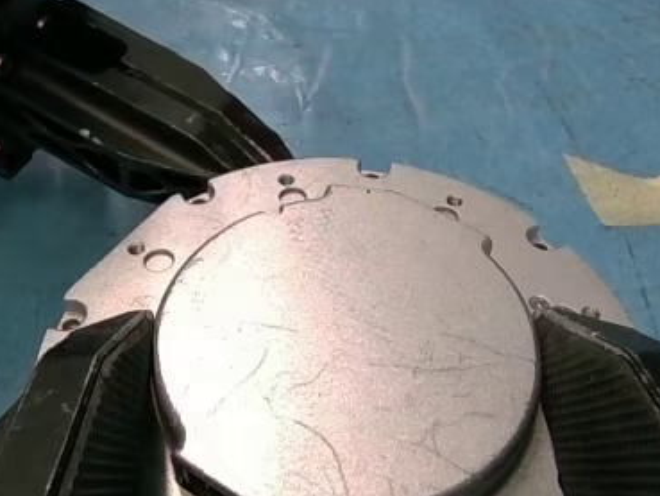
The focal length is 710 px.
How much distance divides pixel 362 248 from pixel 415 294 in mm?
12

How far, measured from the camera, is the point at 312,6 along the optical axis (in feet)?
0.88

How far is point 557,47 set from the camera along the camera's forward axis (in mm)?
245

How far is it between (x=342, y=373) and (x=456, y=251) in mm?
29

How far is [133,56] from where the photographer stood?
0.481ft

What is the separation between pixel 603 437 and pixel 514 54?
0.18 metres

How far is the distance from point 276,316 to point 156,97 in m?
0.07

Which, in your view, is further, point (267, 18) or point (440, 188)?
point (267, 18)

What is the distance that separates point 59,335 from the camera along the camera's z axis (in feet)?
0.34

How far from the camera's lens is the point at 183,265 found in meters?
0.11

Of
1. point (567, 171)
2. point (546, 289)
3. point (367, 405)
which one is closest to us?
point (367, 405)

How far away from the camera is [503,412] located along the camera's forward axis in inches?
3.64

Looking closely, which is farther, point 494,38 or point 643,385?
point 494,38

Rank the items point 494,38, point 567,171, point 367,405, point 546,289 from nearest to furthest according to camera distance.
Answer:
point 367,405, point 546,289, point 567,171, point 494,38

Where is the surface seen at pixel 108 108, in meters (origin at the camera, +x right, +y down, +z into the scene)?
(-0.046, -0.029, 0.142)

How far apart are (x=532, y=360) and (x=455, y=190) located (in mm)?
40

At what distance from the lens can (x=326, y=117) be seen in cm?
22.0

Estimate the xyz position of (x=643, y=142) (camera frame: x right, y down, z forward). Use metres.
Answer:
(0.089, -0.030, 0.209)

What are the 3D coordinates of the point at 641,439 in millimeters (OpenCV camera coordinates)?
(33, 20, 77)

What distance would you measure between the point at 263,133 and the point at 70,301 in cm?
6.1

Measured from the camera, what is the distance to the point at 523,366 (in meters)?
0.10

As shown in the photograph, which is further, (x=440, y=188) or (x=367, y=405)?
(x=440, y=188)

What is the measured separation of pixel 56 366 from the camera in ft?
0.27
